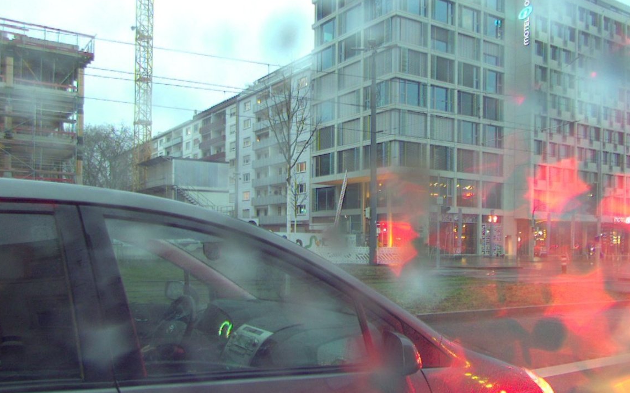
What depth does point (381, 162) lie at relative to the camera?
190ft

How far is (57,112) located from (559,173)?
191ft

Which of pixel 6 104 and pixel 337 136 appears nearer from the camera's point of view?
pixel 6 104

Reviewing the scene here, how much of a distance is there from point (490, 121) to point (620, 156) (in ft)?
78.9

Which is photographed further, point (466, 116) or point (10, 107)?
point (466, 116)

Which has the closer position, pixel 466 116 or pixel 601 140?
pixel 466 116

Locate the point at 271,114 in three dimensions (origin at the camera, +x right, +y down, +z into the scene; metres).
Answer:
(-1.00, -1.75, 12.13)

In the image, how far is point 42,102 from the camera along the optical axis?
42.7 m

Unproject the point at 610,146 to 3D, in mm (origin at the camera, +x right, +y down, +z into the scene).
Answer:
(38737, -6248, 78144)

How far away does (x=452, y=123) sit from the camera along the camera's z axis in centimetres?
6237

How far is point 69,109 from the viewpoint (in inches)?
1592

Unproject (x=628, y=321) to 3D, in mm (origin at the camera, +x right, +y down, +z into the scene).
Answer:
(3275, 1289, 6141)

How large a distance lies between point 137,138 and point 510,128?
4447 centimetres

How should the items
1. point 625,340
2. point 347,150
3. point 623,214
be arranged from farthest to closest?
point 623,214, point 347,150, point 625,340

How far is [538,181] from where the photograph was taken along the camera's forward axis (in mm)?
68367

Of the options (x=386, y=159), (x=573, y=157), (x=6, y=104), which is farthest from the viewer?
(x=573, y=157)

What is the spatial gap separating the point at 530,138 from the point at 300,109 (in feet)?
199

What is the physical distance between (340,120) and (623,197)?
43463 millimetres

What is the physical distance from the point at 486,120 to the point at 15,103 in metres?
49.9

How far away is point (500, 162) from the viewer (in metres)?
67.3

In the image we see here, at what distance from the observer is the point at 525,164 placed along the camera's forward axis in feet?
219

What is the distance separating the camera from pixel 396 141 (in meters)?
57.5

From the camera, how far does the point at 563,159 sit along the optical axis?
7159 cm
